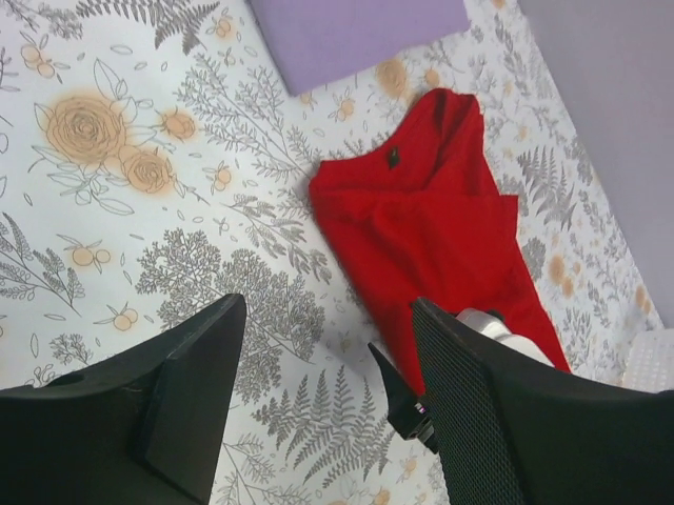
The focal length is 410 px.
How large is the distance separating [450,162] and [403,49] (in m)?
0.114

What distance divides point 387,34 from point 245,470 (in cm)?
37.6

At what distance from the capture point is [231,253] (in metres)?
0.303

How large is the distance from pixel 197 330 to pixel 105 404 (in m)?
0.046

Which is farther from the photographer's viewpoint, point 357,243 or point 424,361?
point 357,243

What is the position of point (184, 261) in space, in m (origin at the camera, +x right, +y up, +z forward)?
(-0.099, -0.004, 0.284)

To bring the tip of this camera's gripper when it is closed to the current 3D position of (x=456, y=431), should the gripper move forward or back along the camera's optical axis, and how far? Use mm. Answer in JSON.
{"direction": "back", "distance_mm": 53}

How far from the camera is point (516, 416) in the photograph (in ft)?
0.216

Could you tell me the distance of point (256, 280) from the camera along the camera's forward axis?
31.5 centimetres

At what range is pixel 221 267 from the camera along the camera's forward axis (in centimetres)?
29.9

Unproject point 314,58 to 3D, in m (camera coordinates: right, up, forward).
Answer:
(-0.011, 0.156, 0.323)

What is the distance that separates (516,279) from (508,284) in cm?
1.7

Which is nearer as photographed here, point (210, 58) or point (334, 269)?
point (210, 58)

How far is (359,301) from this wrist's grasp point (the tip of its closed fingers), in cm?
22.4

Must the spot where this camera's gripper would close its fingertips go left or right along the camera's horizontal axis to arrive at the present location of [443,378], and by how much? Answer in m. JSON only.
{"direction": "right", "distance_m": 0.031}

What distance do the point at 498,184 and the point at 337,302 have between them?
0.260 m

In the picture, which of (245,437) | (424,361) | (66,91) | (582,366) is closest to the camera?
(424,361)

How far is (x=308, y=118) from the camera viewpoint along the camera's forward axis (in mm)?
337

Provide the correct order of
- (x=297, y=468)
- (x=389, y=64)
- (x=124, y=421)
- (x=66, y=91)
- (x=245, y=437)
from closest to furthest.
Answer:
(x=124, y=421), (x=66, y=91), (x=245, y=437), (x=297, y=468), (x=389, y=64)

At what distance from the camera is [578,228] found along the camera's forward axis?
23.35 inches

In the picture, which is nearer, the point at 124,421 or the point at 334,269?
the point at 124,421

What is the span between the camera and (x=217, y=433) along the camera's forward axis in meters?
0.120

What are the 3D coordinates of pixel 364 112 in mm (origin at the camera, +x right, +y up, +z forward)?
(32, 130, 370)

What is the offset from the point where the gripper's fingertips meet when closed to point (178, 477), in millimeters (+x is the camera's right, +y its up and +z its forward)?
(-31, -30, -60)

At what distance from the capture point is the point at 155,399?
0.253 feet

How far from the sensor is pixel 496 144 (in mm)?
479

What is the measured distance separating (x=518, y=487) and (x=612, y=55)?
626mm
